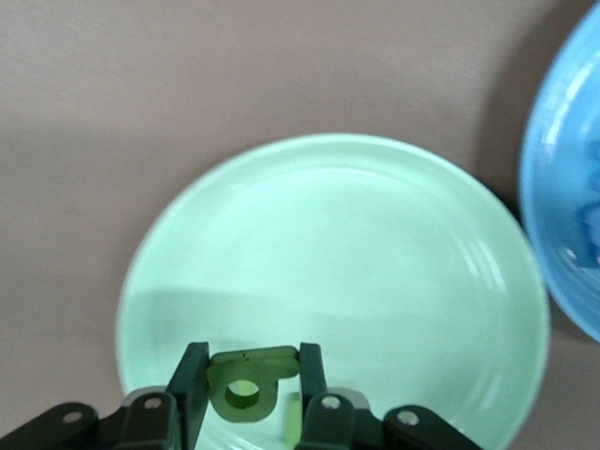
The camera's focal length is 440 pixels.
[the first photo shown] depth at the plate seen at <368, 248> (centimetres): 22.0
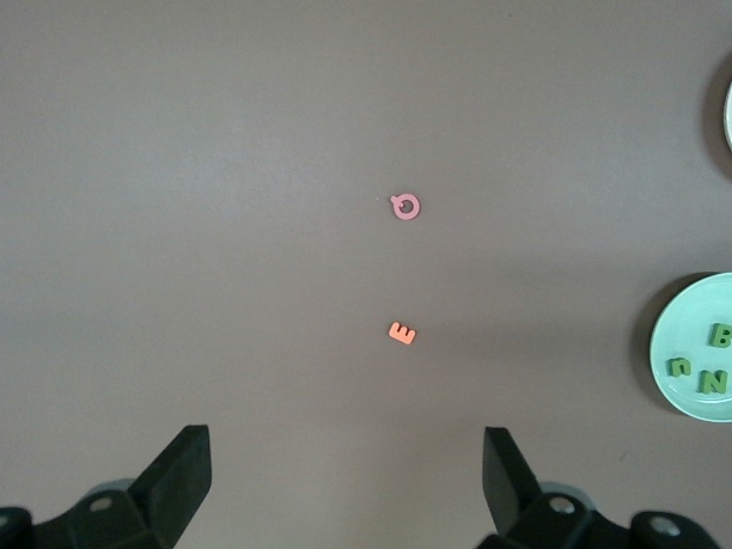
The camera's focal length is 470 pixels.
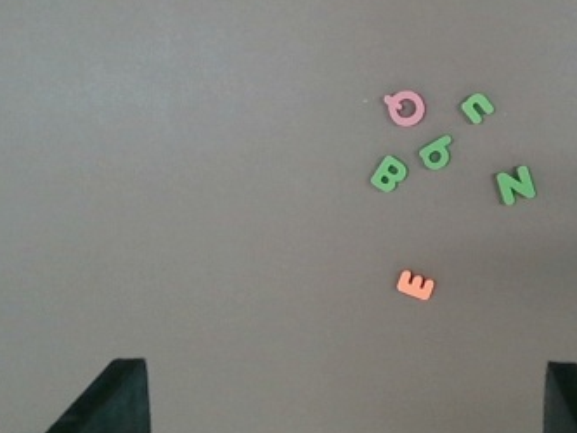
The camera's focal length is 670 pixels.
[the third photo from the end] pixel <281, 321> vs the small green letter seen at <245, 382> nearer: small green letter seen at <245, 382>
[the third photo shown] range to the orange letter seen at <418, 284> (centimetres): 63.4
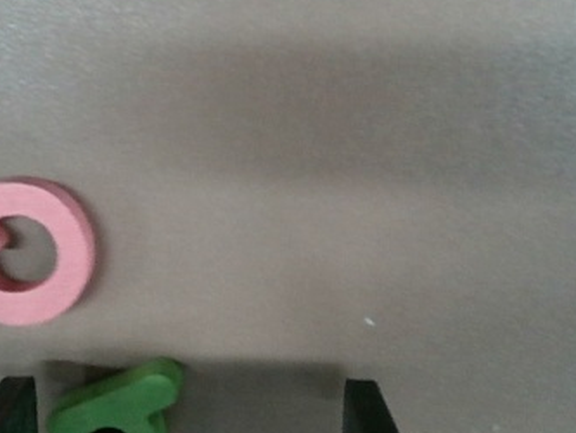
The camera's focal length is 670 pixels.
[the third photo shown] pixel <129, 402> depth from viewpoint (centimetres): 15.1
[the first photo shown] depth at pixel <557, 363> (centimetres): 24.4
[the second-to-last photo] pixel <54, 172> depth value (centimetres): 66.7
